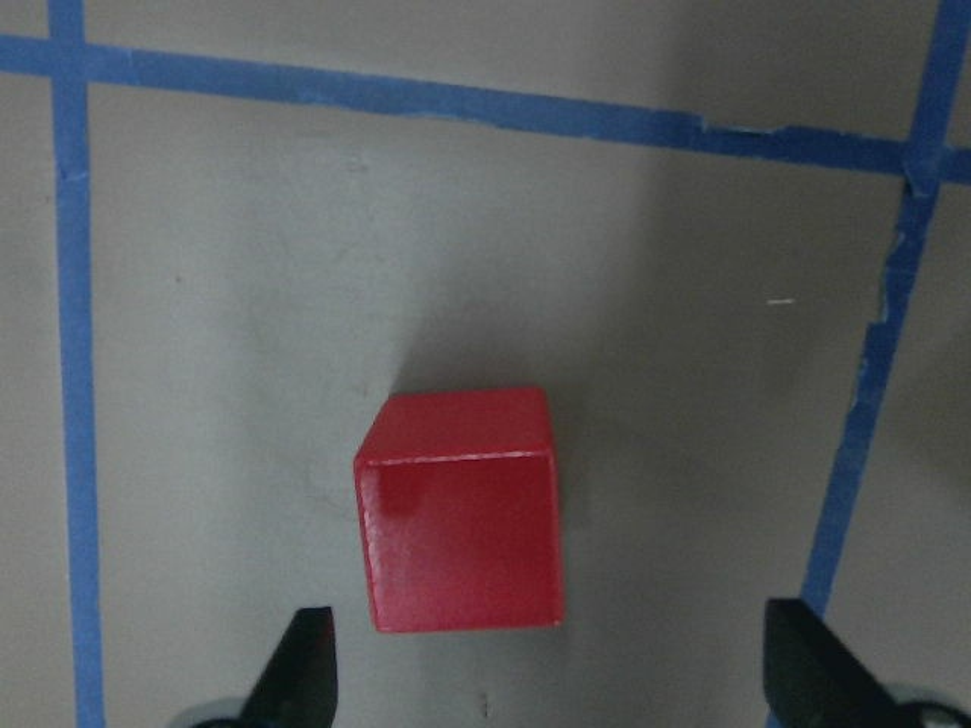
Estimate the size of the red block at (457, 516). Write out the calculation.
Actual span ≈ 6.5 cm
Endpoints: (450, 393), (464, 628)
Span in pixels = sqrt((464 - 450)^2 + (628 - 393)^2) = 235 px
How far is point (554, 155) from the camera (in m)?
0.194
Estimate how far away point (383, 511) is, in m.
0.168
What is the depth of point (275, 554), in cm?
23.0
